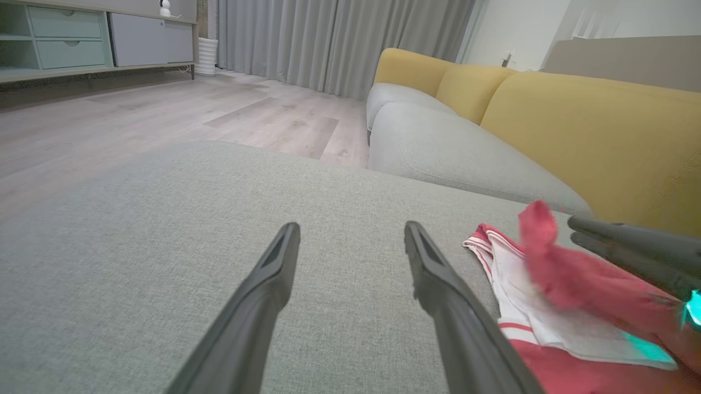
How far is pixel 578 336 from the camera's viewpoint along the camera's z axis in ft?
0.648

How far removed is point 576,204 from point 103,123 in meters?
1.943

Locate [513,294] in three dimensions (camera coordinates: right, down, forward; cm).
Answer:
(14.4, 7.5, 23.2)

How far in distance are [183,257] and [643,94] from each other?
1116 millimetres

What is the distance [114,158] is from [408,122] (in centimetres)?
116.5

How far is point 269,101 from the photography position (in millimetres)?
2363

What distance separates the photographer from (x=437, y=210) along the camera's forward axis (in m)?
0.364

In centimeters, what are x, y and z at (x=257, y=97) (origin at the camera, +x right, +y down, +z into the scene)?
(-84.4, -101.9, 241.9)

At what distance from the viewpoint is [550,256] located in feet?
0.764

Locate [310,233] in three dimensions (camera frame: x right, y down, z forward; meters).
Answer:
(-0.040, 0.025, 0.269)

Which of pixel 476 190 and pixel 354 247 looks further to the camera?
pixel 476 190

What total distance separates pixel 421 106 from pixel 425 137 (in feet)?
2.502

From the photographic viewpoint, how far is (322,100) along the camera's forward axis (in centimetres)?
294.0

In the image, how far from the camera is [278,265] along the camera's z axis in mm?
83

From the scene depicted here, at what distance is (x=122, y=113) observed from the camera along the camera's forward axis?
56.27 inches

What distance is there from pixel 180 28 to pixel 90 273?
276.5 centimetres

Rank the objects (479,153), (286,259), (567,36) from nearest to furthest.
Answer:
1. (286,259)
2. (479,153)
3. (567,36)

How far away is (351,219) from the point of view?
0.303m

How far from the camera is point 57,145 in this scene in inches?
40.05

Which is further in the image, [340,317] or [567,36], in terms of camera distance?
[567,36]

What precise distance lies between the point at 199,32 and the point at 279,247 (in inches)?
135.83

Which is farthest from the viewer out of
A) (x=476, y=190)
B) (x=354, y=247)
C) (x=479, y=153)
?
(x=479, y=153)

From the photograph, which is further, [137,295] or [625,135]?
[625,135]
